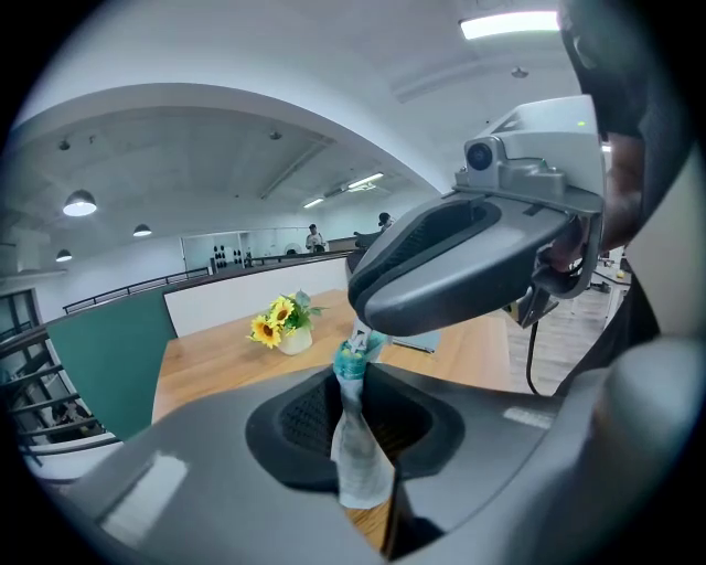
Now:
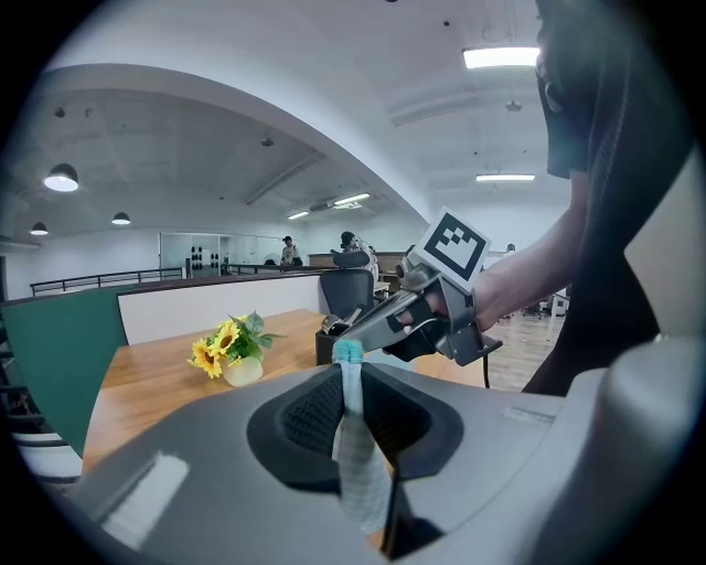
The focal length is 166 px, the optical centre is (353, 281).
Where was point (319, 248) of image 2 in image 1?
[337, 233]
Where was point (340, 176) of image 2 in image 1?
[351, 158]
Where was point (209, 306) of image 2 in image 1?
[251, 293]
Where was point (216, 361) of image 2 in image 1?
[276, 332]
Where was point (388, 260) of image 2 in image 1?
hidden
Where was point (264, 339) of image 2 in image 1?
[314, 310]
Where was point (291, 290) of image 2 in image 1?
[320, 274]
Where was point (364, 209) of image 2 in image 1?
[379, 189]
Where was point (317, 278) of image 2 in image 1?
[344, 260]
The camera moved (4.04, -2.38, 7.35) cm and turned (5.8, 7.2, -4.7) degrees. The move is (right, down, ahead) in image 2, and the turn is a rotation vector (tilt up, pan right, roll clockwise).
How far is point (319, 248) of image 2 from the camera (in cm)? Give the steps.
Same point in image 1: (337, 233)
Lens distortion: small
Without the rotation = (337, 233) rotated by (-5.8, -7.2, 4.7) degrees = (320, 248)
Shift in x = 320 - 319 = 1 px, too small to triangulate
Depth by eye ≈ 578.9 cm
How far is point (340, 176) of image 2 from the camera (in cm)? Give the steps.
Same point in image 1: (351, 158)
Lens distortion: too large to triangulate
Depth by eye ≈ 375.4 cm
